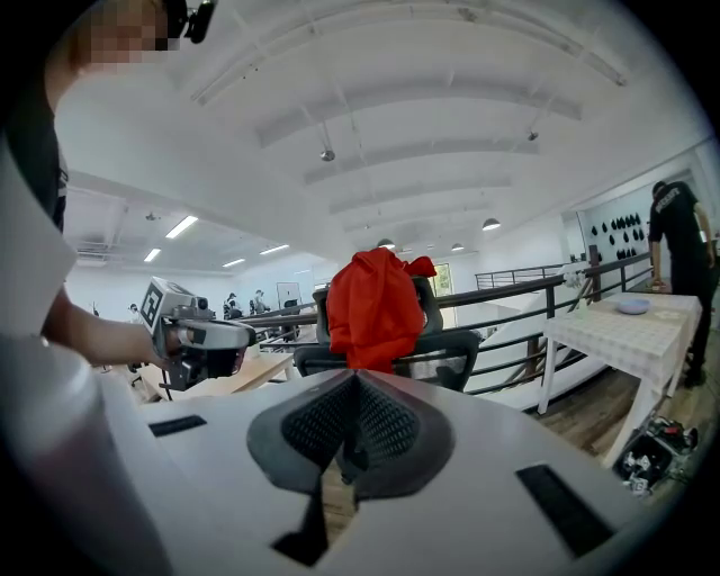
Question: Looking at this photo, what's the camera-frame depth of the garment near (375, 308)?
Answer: It's roughly 25.8 centimetres from the lens.

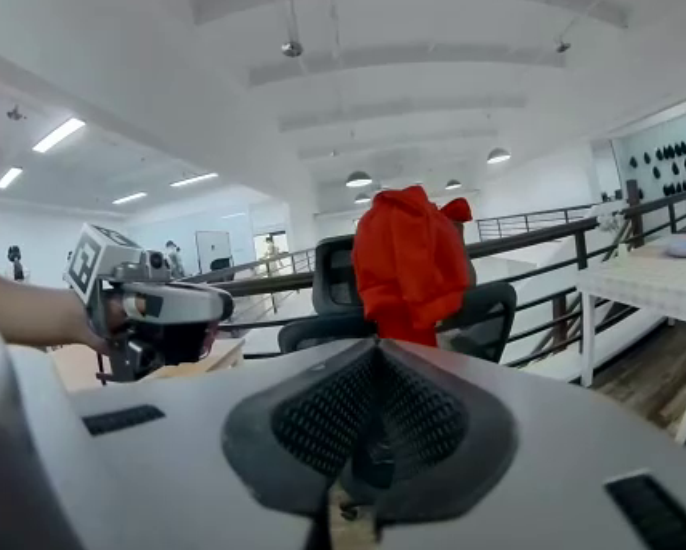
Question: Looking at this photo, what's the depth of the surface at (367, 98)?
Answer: It's roughly 350.3 centimetres from the lens.

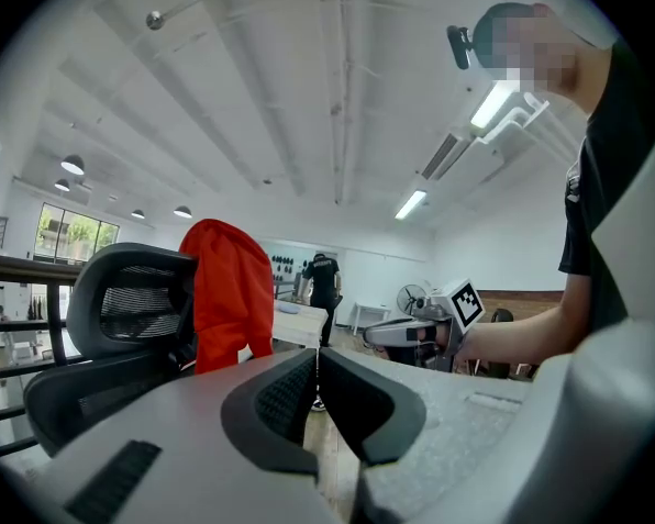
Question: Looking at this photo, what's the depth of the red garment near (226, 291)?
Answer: It's roughly 18.5 centimetres from the lens.

